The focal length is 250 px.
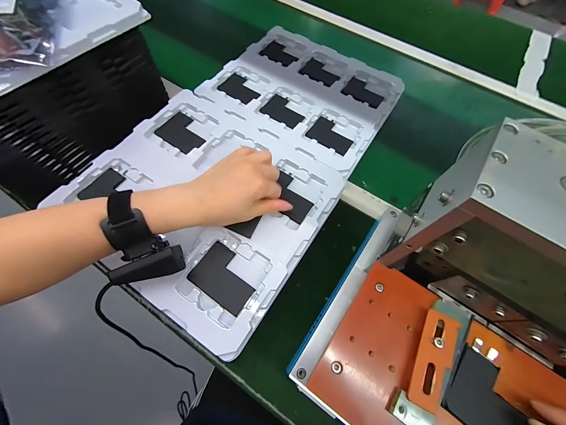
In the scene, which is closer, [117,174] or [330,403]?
[330,403]

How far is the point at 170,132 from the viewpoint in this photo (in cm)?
39.9

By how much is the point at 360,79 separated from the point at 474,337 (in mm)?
486

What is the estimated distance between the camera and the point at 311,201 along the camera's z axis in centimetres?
35.6

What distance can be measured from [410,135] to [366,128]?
12.2cm

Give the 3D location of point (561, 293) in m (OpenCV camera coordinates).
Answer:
(0.176, 0.051, 0.158)

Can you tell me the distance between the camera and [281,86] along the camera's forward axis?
0.49 meters

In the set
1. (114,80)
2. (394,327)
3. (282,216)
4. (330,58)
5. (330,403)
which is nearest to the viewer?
(330,403)

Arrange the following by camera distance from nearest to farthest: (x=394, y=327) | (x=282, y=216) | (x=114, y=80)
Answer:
(x=394, y=327), (x=282, y=216), (x=114, y=80)

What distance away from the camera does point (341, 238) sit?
39.3cm

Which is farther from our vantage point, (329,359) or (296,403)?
(296,403)

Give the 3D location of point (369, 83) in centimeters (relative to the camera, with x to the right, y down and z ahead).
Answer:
(17.8, -26.4, 51.4)

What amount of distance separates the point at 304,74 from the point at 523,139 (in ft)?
1.41

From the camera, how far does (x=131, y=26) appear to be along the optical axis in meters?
0.36

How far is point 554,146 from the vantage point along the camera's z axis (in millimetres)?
161

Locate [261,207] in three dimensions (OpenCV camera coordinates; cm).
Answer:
(-2.6, -0.7, 30.4)

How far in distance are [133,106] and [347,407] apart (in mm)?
518

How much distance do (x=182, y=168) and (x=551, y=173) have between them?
37.7cm

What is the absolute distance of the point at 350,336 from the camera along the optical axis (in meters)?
0.23

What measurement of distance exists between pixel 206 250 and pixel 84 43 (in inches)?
12.04

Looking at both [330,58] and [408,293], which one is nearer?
[408,293]

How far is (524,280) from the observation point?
0.558 feet

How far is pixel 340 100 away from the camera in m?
0.48
